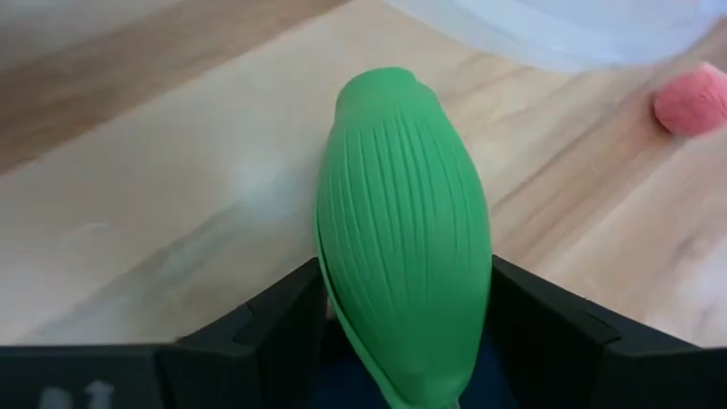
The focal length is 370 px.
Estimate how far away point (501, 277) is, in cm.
9.0
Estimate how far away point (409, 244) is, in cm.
7.8
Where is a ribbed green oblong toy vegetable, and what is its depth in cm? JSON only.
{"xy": [402, 226], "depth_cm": 7.9}
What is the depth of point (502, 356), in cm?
9.0
